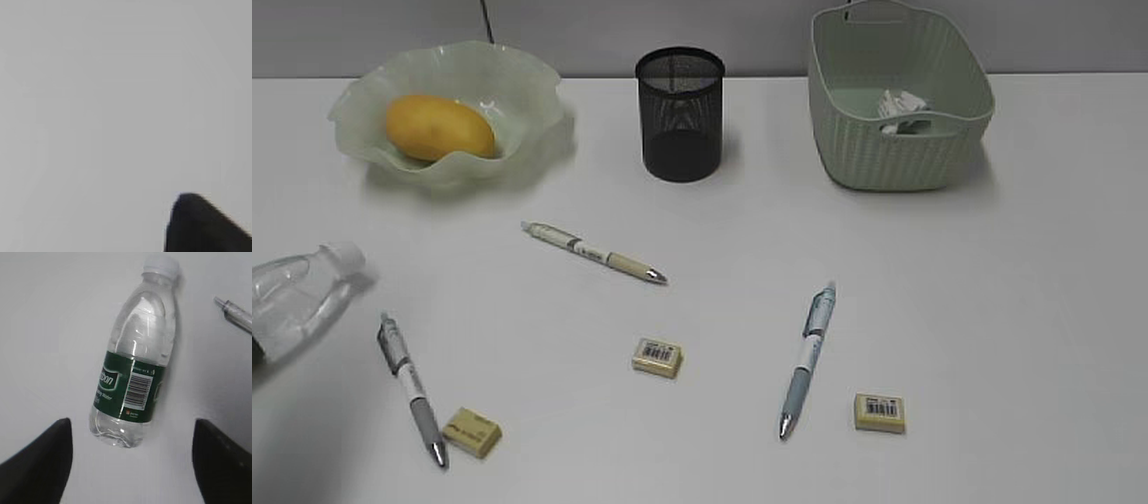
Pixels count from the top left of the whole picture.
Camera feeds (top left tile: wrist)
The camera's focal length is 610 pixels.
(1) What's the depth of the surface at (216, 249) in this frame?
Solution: 10.0 cm
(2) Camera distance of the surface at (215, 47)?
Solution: 43.8 cm
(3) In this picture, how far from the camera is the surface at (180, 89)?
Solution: 41.4 cm
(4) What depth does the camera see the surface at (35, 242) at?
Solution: 34.3 cm
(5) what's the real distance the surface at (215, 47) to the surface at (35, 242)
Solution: 19.0 cm
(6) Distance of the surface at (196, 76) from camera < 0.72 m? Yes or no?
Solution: yes
